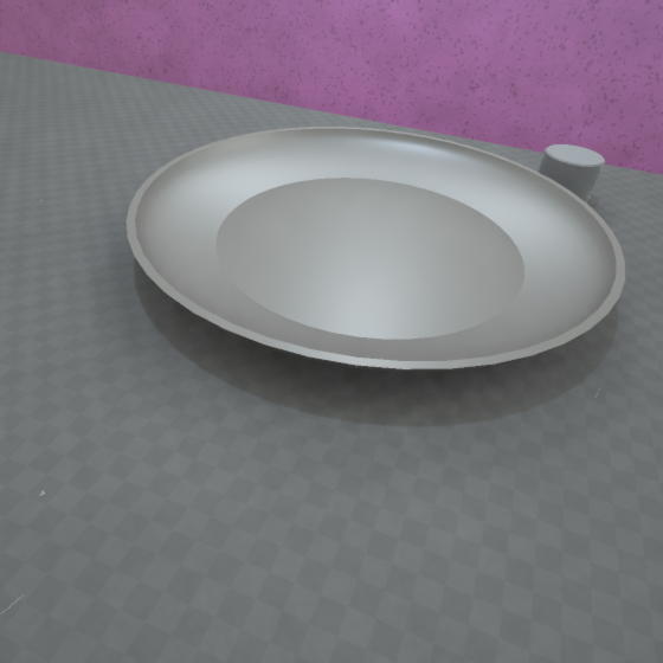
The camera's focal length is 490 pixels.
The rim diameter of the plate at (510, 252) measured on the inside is 260 millimeters.
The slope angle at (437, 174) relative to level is 25°.
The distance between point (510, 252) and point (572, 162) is 101 millimeters.
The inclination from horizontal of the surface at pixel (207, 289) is 26°.
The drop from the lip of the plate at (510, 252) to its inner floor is 23 millimeters.
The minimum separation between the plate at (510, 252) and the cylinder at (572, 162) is 21 millimeters.
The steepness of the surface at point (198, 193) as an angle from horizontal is 27°.
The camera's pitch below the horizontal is 40°.
